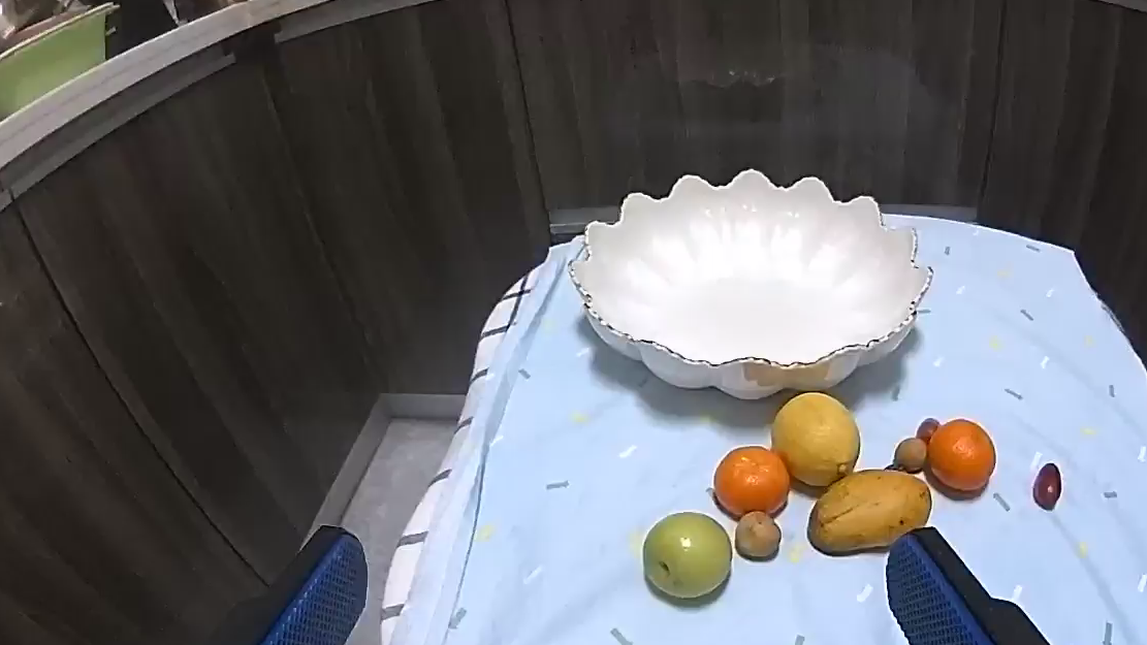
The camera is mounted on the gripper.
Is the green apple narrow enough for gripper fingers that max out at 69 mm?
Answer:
yes
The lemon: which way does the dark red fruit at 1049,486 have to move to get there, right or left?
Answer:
left
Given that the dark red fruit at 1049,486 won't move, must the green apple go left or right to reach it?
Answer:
right
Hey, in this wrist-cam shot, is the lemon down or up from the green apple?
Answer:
up
